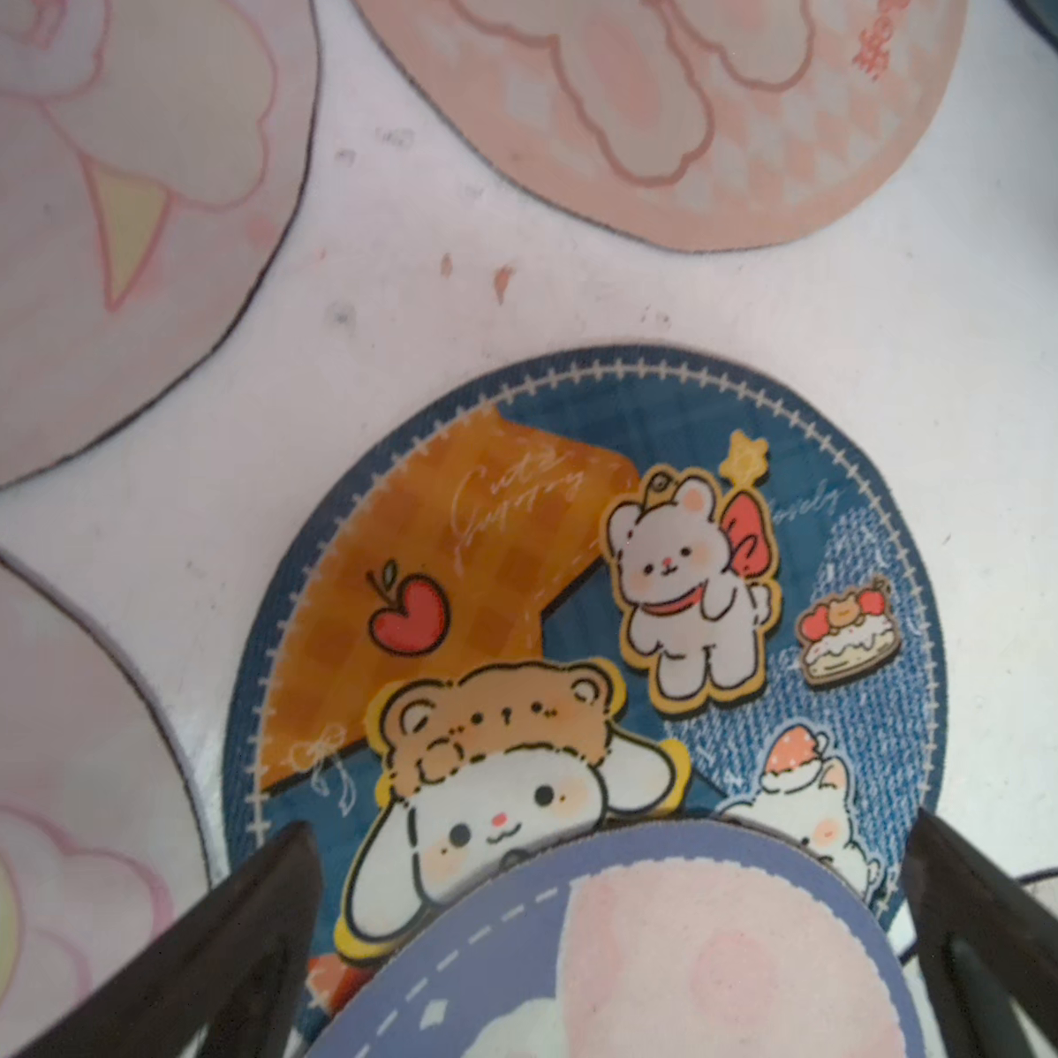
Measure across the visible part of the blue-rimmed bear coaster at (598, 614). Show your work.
True span ≈ 17.6 cm
Opposite edges: (227, 733), (931, 598)
Apparent span = √((931 − 227)² + (733 − 598)²) = 717 px
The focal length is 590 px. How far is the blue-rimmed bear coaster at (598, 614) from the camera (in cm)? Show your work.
Depth = focal length × true span / apparent span = 590 × 17.6 / 717 = 14.5 cm
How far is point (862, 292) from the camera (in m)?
0.163
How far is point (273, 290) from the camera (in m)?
0.121
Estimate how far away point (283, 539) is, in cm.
12.2
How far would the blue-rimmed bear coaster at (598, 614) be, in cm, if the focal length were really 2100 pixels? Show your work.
Depth = focal length × true span / apparent span = 2100 × 17.6 / 717 = 51.5 cm
